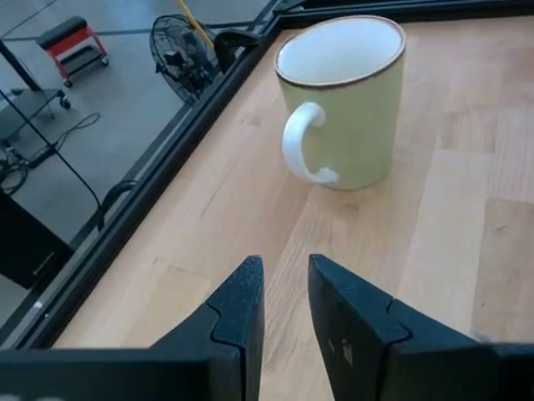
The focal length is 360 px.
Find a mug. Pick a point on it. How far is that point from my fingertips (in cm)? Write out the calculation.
Where the fingertips would meet: pixel (282, 266), depth ≈ 11.0 cm
Mug: pixel (342, 98), depth ≈ 24.5 cm
Forward = object depth - fingertip depth = 24.5 - 11.0 = 13.5 cm
Right of the fingertips ≈ 5.3 cm
Down from the fingertips ≈ -9.0 cm
Straight-line distance = sqrt(forward^2 + right^2 + down^2) = sqrt(13.5^2 + 5.3^2 + (-9.0)^2) = 17.1 cm
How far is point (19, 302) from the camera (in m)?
1.518
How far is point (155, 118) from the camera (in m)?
2.152
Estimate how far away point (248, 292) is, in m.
0.079
